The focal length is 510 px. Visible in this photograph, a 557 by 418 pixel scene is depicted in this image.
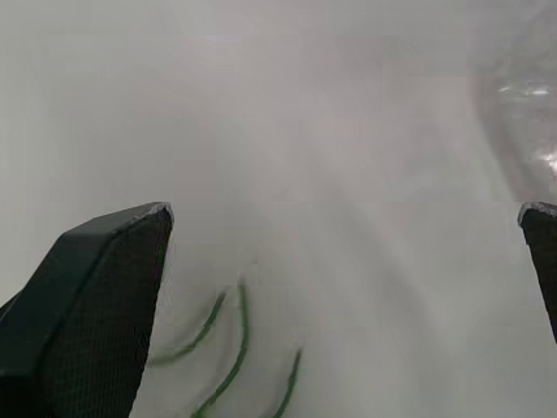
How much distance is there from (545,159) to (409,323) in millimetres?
152

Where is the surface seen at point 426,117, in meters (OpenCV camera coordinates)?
(0.078, -0.048, 0.266)

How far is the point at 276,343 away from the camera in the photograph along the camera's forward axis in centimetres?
18.1

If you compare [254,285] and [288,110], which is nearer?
[254,285]

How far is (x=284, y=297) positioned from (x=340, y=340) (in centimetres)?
2.6

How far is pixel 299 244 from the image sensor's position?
0.667 ft

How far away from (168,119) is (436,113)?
14.5 centimetres

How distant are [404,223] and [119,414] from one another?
172 millimetres

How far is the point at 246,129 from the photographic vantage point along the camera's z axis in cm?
21.9

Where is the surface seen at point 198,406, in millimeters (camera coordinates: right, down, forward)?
(-25, 61, 163)

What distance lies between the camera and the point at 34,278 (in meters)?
0.068

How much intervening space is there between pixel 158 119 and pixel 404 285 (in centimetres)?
12.1

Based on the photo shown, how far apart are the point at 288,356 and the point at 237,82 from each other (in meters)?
0.121

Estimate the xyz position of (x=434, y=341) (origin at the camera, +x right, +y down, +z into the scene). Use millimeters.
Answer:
(62, 53, 203)

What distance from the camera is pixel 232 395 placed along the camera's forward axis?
0.551ft

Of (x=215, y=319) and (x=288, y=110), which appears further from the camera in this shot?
(x=288, y=110)

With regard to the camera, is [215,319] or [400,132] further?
[400,132]

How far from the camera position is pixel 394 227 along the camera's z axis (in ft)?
0.737

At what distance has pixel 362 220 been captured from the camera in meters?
0.220

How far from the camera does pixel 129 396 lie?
3.15 inches

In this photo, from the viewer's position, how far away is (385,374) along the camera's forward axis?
19.0 centimetres
